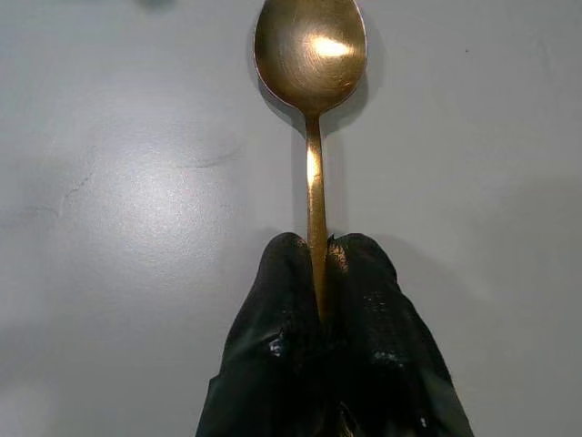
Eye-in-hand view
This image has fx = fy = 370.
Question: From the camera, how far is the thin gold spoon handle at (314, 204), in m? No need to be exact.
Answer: Close to 0.11 metres.

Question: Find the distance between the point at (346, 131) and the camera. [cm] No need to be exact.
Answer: Looks like 12 centimetres.

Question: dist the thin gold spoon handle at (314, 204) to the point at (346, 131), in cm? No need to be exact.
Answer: approx 3 centimetres

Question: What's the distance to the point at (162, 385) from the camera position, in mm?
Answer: Estimated at 104 millimetres.

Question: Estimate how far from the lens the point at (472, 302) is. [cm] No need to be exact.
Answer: Roughly 11 centimetres from the viewpoint.

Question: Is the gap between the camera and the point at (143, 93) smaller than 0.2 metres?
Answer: Yes.

